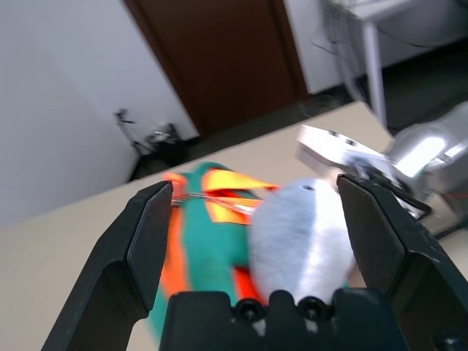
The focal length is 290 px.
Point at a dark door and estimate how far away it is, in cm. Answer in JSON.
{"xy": [219, 59], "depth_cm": 206.3}
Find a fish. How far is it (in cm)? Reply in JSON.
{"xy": [306, 235], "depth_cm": 16.0}
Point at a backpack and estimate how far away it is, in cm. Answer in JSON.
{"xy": [201, 248], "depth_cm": 18.2}
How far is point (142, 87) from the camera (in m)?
2.17
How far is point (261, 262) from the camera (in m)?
0.17
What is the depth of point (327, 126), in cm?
66.5
